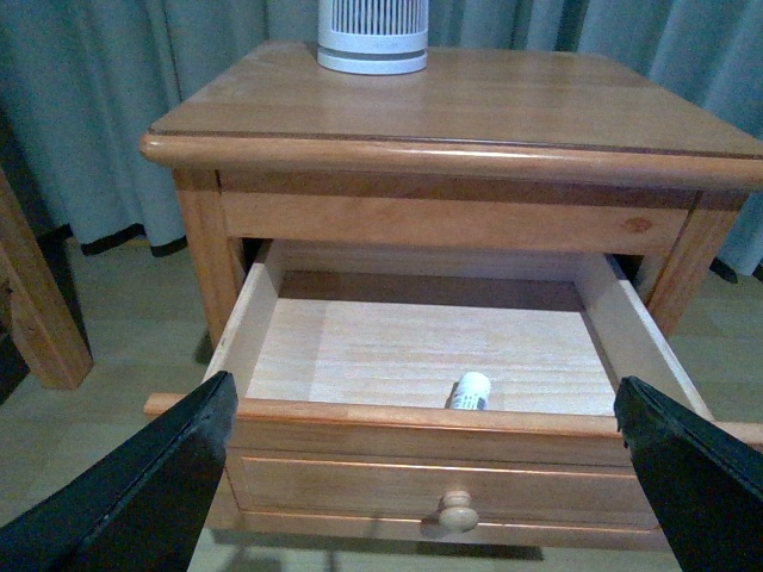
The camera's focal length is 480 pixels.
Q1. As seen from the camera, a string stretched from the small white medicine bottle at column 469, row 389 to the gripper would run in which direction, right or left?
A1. Left

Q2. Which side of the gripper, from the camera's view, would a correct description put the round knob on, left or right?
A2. Right

